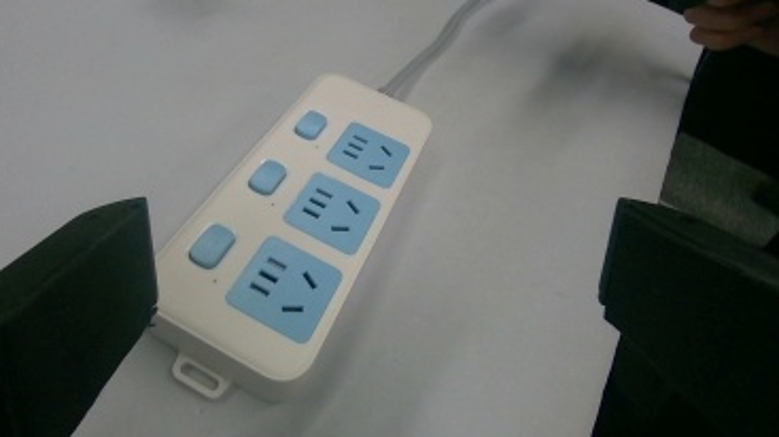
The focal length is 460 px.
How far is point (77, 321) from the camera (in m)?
0.066
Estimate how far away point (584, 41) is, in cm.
41.8
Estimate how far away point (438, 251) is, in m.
0.236
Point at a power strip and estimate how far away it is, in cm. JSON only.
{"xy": [262, 261], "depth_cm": 18.1}
